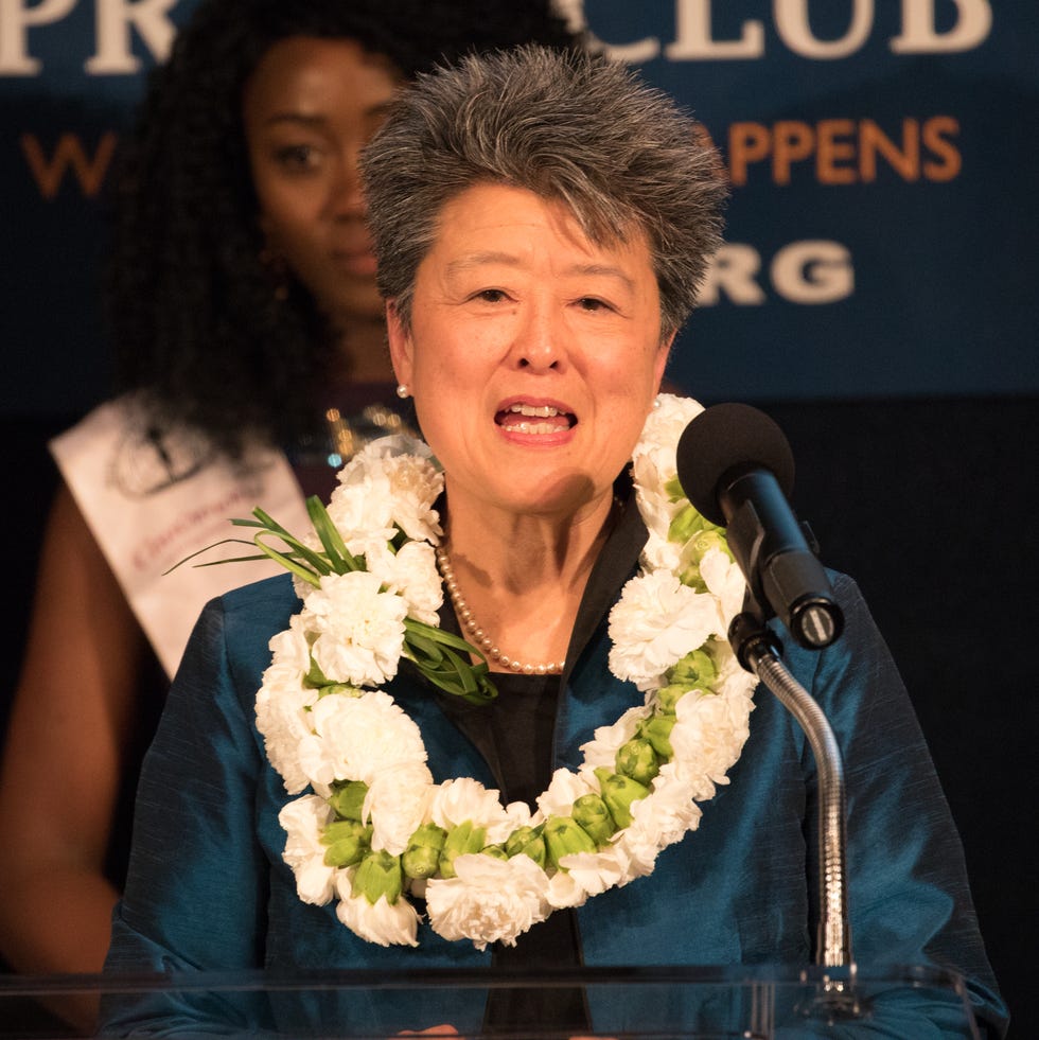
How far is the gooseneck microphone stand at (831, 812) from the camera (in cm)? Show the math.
Edge pixels: (749, 608), (850, 1017)
Actual size across the line of sight ≈ 23.6 cm
Apparent size = √((850 − 749)² + (1017 − 608)²) = 421 px
Focal length ≈ 9870 px
Distance = focal length × actual size ÷ apparent size = 9870 × 23.6 ÷ 421 = 553.3 cm
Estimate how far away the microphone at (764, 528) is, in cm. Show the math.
Edge pixels: (728, 403), (806, 649)
Actual size across the line of sight ≈ 14.5 cm
Apparent size = √((806 − 728)² + (649 − 403)²) = 258 px
Distance = focal length × actual size ÷ apparent size = 9870 × 14.5 ÷ 258 = 554.7 cm
